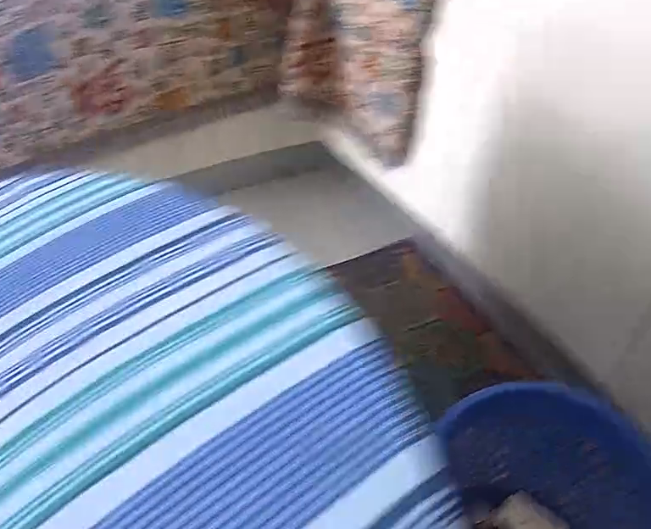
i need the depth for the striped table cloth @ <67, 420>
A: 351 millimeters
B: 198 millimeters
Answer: B
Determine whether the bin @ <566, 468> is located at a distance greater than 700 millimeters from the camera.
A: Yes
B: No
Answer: B
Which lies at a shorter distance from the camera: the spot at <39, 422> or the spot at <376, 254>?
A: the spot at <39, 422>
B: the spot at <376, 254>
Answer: A
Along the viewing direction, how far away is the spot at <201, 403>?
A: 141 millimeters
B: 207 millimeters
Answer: B
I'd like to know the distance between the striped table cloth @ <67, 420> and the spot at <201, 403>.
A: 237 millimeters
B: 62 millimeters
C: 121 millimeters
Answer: B
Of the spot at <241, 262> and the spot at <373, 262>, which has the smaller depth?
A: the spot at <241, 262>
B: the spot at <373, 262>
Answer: A
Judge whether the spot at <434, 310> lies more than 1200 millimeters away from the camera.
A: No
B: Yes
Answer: A
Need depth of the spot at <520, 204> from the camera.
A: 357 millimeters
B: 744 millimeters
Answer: B
